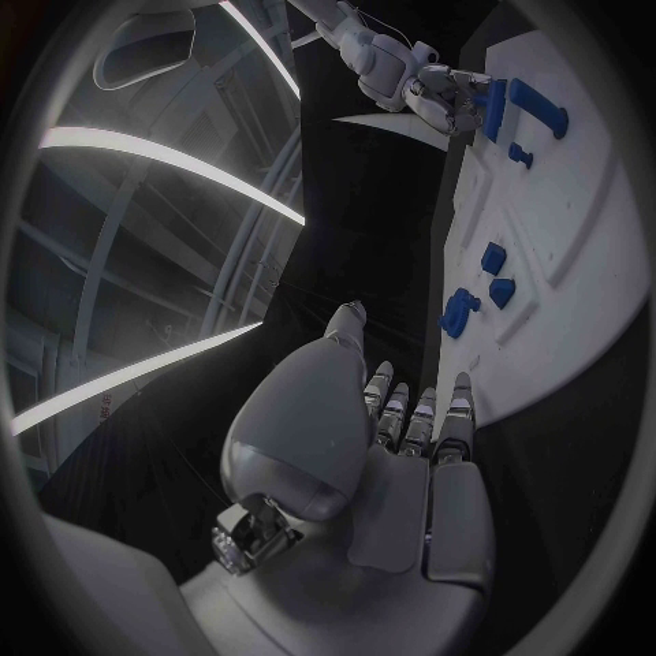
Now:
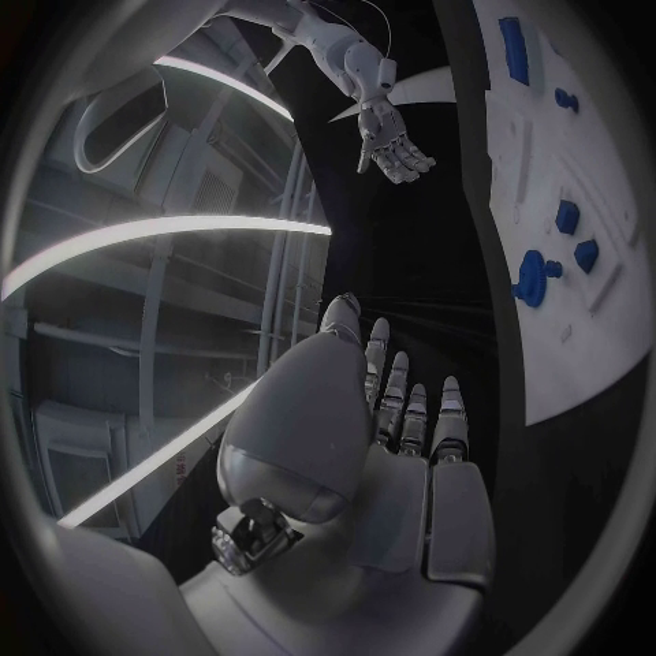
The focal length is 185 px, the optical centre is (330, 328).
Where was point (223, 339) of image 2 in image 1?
[172, 289]
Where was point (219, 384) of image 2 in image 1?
[158, 334]
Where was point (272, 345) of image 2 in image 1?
[221, 312]
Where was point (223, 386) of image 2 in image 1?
[162, 337]
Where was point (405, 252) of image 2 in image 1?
[367, 268]
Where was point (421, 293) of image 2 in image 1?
[372, 311]
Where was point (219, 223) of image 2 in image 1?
[199, 169]
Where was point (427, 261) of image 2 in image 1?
[384, 284]
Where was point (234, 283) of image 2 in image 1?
[197, 235]
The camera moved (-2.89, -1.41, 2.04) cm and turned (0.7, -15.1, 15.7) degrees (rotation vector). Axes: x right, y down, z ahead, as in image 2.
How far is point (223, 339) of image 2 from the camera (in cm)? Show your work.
In image 1: (172, 289)
Lens distortion: too large to triangulate
Depth ~ 204.7 cm
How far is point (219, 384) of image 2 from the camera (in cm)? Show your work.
In image 1: (158, 334)
Lens distortion: too large to triangulate
Depth ~ 206.3 cm
